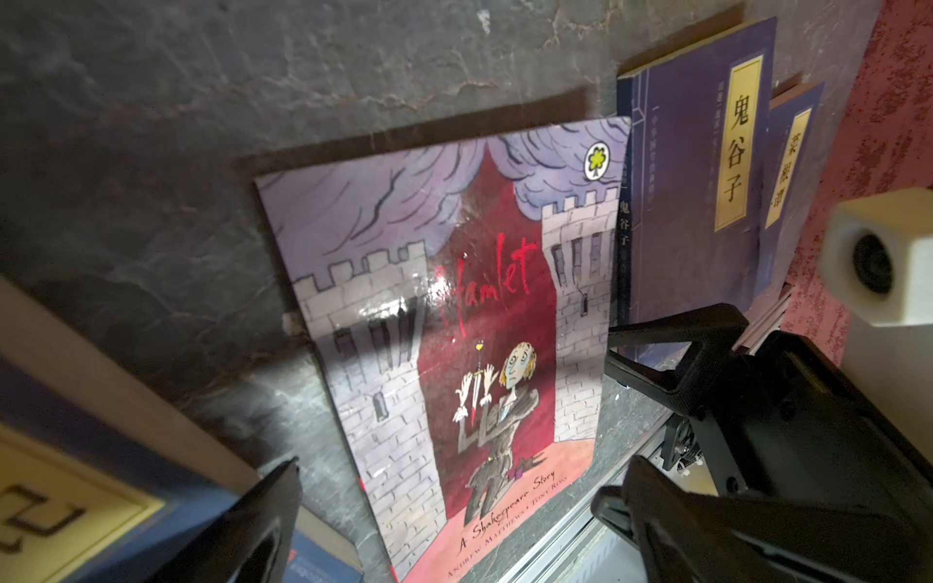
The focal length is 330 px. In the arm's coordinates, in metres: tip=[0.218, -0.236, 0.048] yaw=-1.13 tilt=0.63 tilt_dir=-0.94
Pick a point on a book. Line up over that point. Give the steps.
Book: pixel (695, 100)
Going straight down, the gripper lands at: (402, 407)
Error right in the image ~ 0.171 m
Error up in the image ~ 0.109 m
Image right, in the arm's axes = (cos(yaw), sin(yaw)) = (cos(-1.13), sin(-1.13)) = (0.427, -0.904)
Image up, in the arm's axes = (-sin(yaw), cos(yaw)) = (0.904, 0.427)
Move = error right * image right + error up * image up = 0.171 * (0.427, -0.904) + 0.109 * (0.904, 0.427) = (0.172, -0.108) m
Goal = tip + move = (0.218, -0.236) + (0.172, -0.108) = (0.390, -0.344) m
Length of the move = sqrt(0.172**2 + (-0.108)**2) = 0.203 m
Lined up to begin with (within 0.02 m)? 0.203 >= 0.02, so no
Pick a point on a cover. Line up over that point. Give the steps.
Cover: pixel (445, 248)
Going straight down, the gripper lands at: (402, 407)
Error right in the image ~ 0.018 m
Error up in the image ~ 0.055 m
Image right, in the arm's axes = (cos(yaw), sin(yaw)) = (cos(-1.13), sin(-1.13)) = (0.427, -0.904)
Image up, in the arm's axes = (-sin(yaw), cos(yaw)) = (0.904, 0.427)
Move = error right * image right + error up * image up = 0.018 * (0.427, -0.904) + 0.055 * (0.904, 0.427) = (0.057, 0.007) m
Goal = tip + move = (0.218, -0.236) + (0.057, 0.007) = (0.275, -0.229) m
Length of the move = sqrt(0.057**2 + 0.007**2) = 0.057 m
Lined up to begin with (within 0.02 m)? 0.057 >= 0.02, so no
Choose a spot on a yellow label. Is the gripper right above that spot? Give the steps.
Yellow label: pixel (746, 74)
Going straight down, the gripper lands at: (402, 407)
Error right in the image ~ 0.218 m
Error up in the image ~ 0.124 m
Image right, in the arm's axes = (cos(yaw), sin(yaw)) = (cos(-1.13), sin(-1.13)) = (0.427, -0.904)
Image up, in the arm's axes = (-sin(yaw), cos(yaw)) = (0.904, 0.427)
Move = error right * image right + error up * image up = 0.218 * (0.427, -0.904) + 0.124 * (0.904, 0.427) = (0.205, -0.144) m
Goal = tip + move = (0.218, -0.236) + (0.205, -0.144) = (0.423, -0.380) m
Length of the move = sqrt(0.205**2 + (-0.144)**2) = 0.251 m
Lined up (within 0.02 m)? 0.251 >= 0.02, so no
